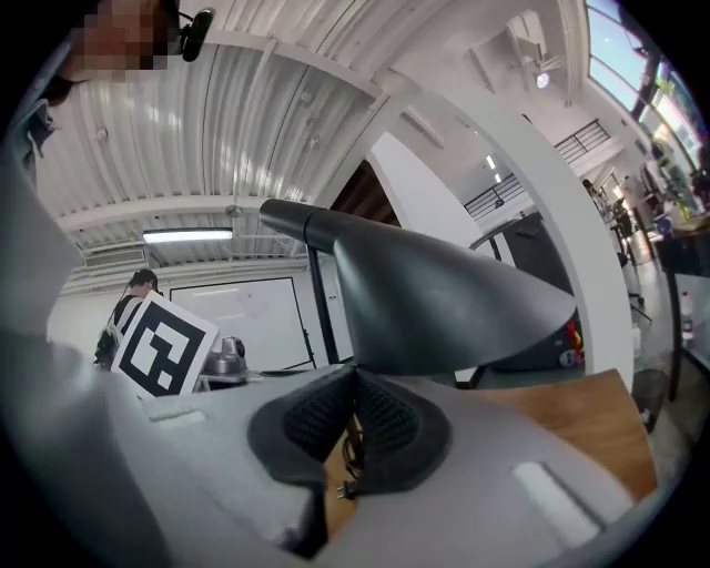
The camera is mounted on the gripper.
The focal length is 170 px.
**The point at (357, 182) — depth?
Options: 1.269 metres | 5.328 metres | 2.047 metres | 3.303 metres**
2.047 metres

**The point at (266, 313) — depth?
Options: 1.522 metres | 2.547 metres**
1.522 metres

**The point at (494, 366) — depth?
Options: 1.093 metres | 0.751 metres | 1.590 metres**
1.093 metres

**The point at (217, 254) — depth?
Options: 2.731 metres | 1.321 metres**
2.731 metres

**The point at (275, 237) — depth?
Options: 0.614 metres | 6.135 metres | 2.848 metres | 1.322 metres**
2.848 metres

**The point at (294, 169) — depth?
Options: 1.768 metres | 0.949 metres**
1.768 metres

